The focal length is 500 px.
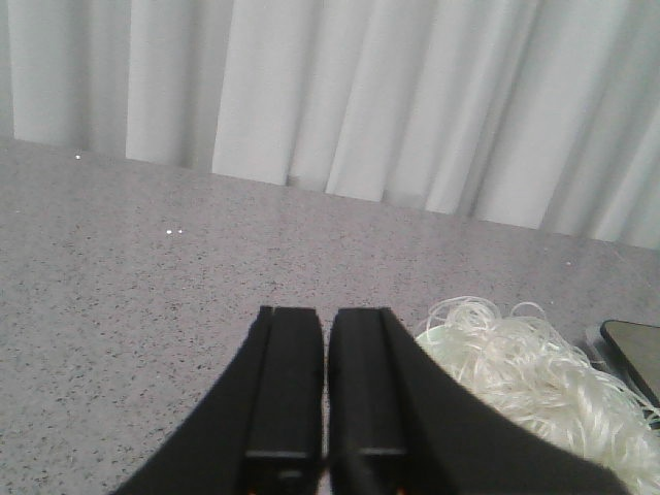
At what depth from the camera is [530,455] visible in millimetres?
64

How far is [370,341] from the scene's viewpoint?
0.331ft

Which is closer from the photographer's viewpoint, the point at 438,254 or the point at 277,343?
the point at 277,343

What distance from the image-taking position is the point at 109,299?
1.384 ft

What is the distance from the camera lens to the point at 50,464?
0.283 metres

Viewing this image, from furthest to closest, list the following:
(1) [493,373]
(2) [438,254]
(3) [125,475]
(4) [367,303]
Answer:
(2) [438,254] → (4) [367,303] → (1) [493,373] → (3) [125,475]

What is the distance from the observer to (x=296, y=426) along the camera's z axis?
7.6 centimetres

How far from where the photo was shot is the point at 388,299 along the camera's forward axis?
496mm

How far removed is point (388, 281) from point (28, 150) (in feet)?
1.651

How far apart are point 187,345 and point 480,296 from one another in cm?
30.5

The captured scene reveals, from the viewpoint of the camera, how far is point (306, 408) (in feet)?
0.263

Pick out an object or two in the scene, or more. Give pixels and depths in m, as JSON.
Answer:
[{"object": "vermicelli", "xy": [535, 377], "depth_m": 0.333}]

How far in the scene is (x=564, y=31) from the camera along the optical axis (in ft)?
2.106

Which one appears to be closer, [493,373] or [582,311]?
[493,373]

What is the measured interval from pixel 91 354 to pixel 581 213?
26.69 inches

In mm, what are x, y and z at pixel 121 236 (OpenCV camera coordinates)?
(-212, 12, 513)

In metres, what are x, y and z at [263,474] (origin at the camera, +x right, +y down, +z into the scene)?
(-0.009, 0.035, 0.071)

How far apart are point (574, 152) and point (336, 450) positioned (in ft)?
2.382
